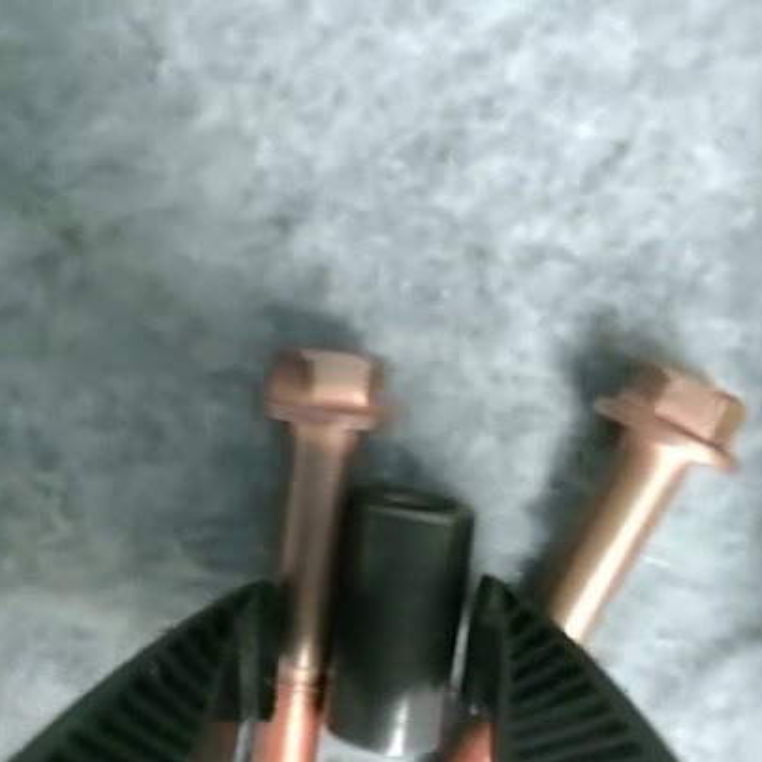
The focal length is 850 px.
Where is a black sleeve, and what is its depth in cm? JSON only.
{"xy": [399, 610], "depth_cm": 10.8}
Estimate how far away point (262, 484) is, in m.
0.121
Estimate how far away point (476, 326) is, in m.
0.118
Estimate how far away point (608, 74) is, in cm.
11.4
